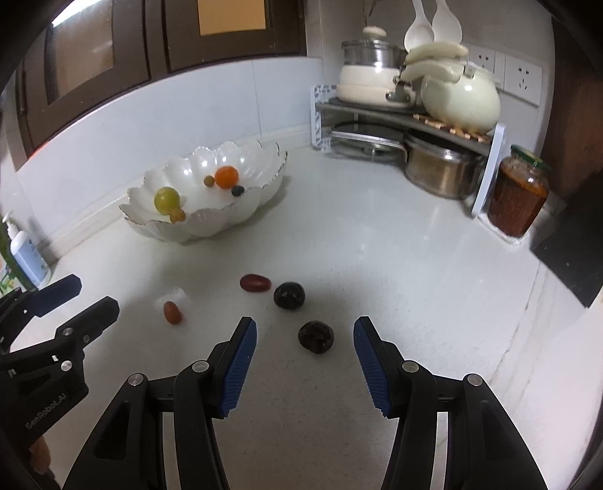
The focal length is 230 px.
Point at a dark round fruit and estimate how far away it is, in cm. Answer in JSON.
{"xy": [315, 336], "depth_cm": 17.8}
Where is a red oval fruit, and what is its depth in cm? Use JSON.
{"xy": [254, 283], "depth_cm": 23.0}
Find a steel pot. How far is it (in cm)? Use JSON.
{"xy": [444, 169], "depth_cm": 32.2}
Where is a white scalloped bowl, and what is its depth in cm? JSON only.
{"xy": [212, 210], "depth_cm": 23.5}
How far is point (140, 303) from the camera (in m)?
0.227
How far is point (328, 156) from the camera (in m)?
0.499
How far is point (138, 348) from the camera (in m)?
0.187
